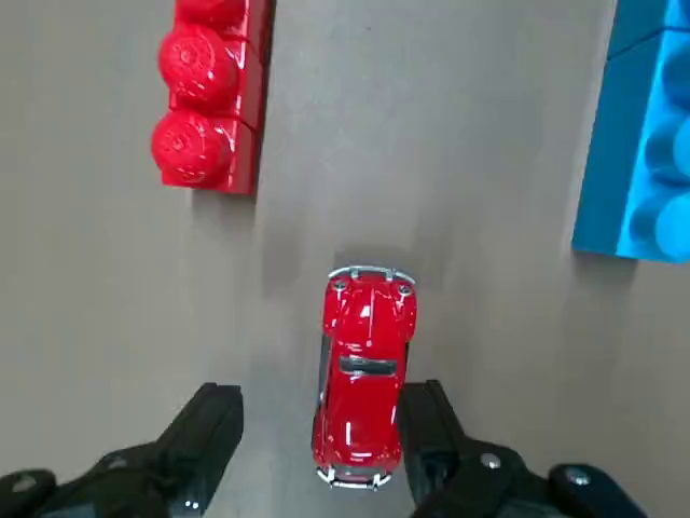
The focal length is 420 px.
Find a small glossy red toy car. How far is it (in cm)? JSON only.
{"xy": [370, 304], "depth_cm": 19.0}
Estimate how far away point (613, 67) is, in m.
0.199
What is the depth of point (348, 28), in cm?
20.2
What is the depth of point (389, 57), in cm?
20.4
